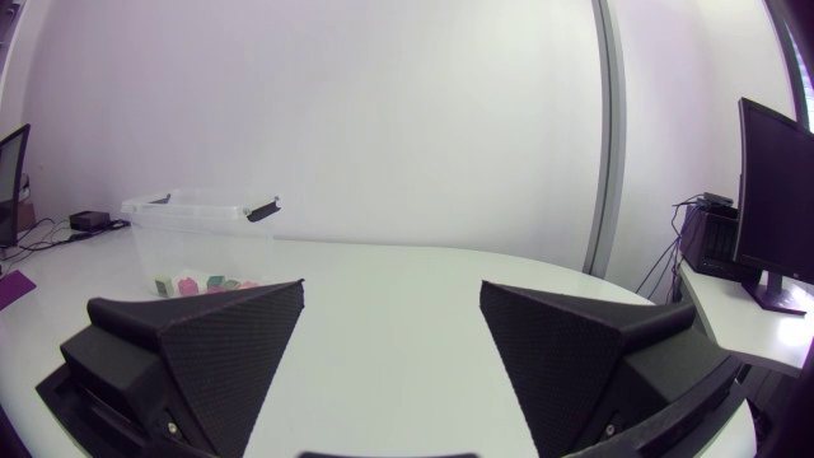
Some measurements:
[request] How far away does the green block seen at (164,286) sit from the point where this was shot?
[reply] About 40 centimeters.
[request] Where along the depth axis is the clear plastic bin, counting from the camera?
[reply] About 37 centimeters.
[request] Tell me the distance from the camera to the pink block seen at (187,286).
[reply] About 39 centimeters.
